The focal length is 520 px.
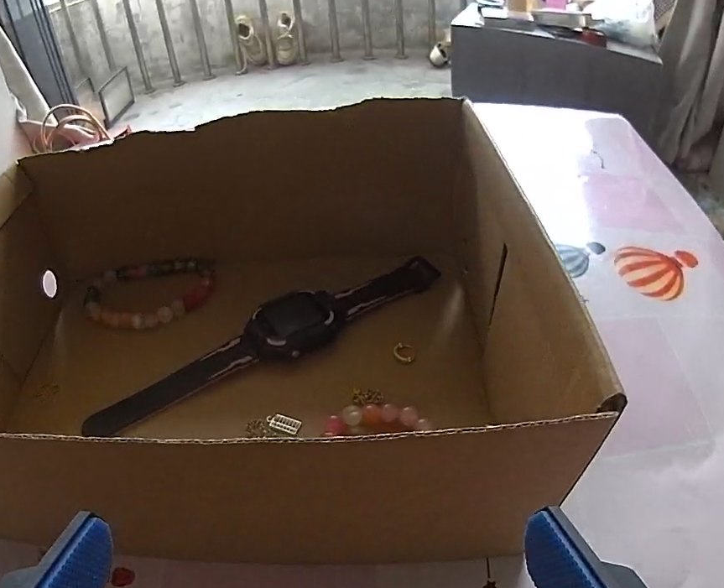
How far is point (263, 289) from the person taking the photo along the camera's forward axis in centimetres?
34.2

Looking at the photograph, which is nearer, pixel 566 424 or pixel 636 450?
pixel 566 424

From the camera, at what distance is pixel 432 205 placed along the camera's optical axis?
0.34 m

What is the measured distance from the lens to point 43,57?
1228 mm

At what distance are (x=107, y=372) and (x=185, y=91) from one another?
1962mm

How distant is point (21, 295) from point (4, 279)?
0.83 inches

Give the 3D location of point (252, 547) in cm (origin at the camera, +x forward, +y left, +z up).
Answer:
(18.7, 4.4, -10.3)

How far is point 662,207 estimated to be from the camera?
42.7 cm

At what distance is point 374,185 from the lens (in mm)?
327

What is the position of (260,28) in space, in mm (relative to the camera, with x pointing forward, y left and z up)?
(1944, 398, 1141)

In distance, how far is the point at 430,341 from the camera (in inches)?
11.97

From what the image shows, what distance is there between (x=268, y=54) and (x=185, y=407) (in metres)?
2.10

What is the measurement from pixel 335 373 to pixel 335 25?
6.864 ft

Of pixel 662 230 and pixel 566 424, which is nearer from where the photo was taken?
pixel 566 424

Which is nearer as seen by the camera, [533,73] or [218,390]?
[218,390]

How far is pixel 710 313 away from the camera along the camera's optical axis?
323 millimetres

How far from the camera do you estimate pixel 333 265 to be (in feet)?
1.17

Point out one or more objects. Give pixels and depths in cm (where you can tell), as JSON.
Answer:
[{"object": "small metal charm", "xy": [283, 424]}, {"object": "multicoloured bead bracelet", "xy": [153, 299]}, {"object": "open cardboard box", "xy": [308, 496], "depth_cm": 15.0}, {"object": "small pink bead bracelet", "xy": [379, 418]}, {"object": "black watch", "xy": [274, 340], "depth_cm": 28.8}, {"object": "pink table", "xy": [685, 395], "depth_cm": 26.9}]
